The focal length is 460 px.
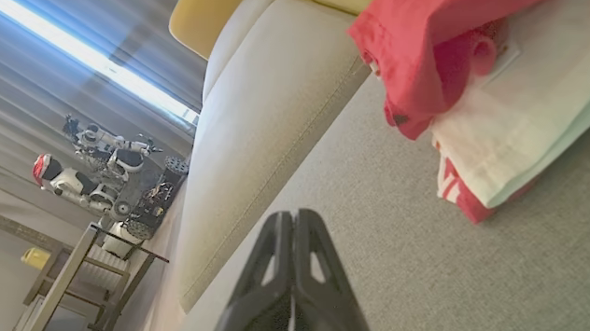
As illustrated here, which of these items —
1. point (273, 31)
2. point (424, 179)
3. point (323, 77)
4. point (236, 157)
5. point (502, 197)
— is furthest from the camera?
point (273, 31)

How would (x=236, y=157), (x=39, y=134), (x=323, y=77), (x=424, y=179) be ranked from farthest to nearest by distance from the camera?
(x=39, y=134) > (x=236, y=157) > (x=323, y=77) > (x=424, y=179)

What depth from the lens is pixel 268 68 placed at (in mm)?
957

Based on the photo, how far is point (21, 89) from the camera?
3.68 m

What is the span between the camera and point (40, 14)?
351.6 centimetres

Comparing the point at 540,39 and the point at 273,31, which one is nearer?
the point at 540,39

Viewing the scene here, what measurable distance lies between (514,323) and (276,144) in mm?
530

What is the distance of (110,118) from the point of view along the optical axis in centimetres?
384.4

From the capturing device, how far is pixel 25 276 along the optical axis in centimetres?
323.5

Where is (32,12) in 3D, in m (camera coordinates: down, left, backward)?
(-1.165, 1.999, -3.505)

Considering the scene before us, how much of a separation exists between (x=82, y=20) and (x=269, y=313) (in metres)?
4.02

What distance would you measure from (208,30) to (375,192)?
2.84m

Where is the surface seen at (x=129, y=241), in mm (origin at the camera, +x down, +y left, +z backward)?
(599, 1295, -3550)

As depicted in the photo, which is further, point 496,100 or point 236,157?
point 236,157

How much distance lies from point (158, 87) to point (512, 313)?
12.771 ft

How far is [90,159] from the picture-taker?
361.1cm

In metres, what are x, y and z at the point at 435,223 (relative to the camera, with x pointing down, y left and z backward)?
(0.029, -0.071, -0.232)

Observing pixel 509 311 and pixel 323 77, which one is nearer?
pixel 509 311

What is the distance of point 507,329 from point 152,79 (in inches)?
153.54

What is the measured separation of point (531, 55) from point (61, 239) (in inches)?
156.87

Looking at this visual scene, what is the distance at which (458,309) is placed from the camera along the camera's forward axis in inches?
7.67

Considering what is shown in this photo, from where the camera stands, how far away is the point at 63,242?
335.7 centimetres

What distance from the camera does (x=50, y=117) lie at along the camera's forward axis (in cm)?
377.8
